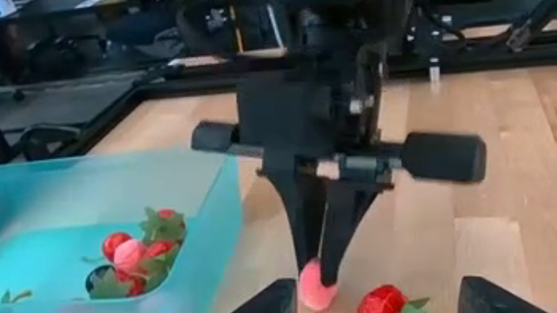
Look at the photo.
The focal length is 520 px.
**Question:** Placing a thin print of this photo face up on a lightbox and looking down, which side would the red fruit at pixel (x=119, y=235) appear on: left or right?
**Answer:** left

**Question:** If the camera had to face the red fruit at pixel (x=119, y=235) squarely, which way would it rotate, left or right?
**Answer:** left

